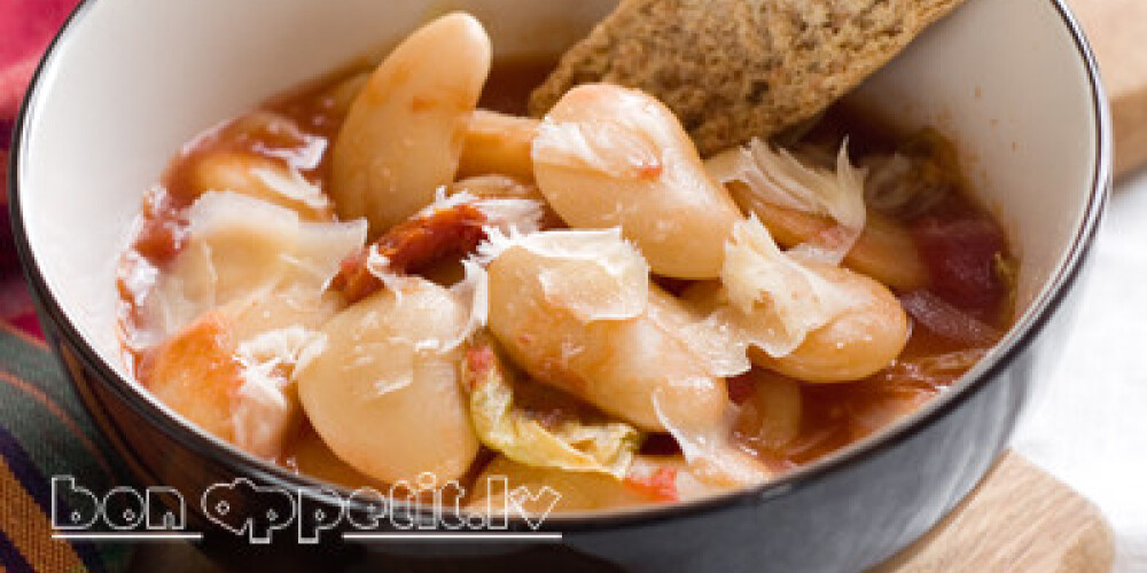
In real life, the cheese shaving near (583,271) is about 2.0 cm long.
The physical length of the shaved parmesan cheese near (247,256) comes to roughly 2.8 cm.
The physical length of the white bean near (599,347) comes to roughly 3.0 cm.
